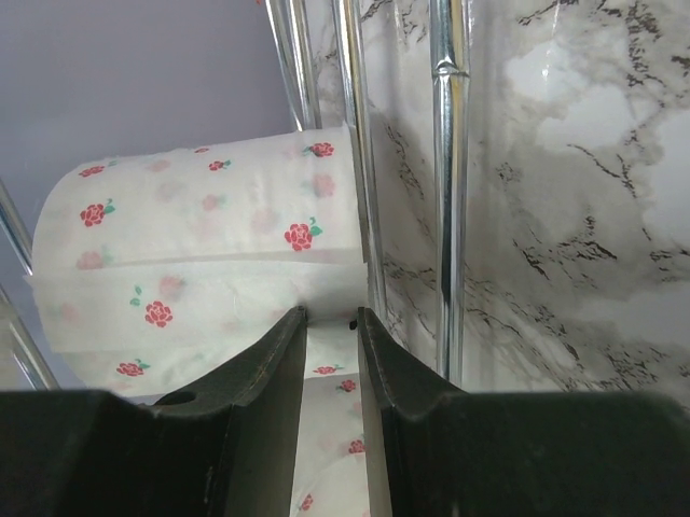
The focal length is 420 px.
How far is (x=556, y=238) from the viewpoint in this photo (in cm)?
12.1

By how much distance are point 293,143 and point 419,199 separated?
0.204ft

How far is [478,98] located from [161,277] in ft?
0.396

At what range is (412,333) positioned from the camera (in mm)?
236

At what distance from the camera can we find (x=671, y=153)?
0.284ft

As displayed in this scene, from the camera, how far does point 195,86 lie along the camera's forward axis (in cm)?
29.3

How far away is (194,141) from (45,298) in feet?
0.609

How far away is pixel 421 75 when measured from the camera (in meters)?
0.160

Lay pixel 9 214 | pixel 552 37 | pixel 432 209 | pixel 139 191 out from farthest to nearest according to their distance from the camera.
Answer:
pixel 9 214 → pixel 432 209 → pixel 139 191 → pixel 552 37

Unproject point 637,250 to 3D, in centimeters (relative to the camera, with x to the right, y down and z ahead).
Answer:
(6.9, -0.3, 9.9)

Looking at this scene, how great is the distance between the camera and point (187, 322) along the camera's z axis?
149mm

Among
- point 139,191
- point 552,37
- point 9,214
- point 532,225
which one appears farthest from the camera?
point 9,214

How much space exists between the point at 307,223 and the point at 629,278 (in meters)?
0.093

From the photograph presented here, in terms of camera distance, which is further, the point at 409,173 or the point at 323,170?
the point at 409,173

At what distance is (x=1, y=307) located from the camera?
0.185 meters

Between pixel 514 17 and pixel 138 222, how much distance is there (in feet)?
0.441

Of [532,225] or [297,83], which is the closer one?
[532,225]

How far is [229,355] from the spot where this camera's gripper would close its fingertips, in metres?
0.042

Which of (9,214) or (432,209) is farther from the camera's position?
(9,214)

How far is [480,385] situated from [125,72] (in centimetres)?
28.7

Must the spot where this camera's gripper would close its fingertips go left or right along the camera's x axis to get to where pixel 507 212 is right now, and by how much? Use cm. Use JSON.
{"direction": "right", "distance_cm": 5.8}

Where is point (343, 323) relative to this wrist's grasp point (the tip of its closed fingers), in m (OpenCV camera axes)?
(0.005, 0.003, 0.006)

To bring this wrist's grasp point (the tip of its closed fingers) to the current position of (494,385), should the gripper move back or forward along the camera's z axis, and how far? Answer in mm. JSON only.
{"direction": "forward", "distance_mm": 24}

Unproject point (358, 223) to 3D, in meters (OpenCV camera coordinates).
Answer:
(0.004, -0.013, 0.142)

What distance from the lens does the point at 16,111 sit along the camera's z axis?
0.260 meters

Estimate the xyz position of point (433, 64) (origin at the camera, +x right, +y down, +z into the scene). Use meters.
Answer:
(0.024, -0.056, 0.119)

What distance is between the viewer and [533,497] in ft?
0.095
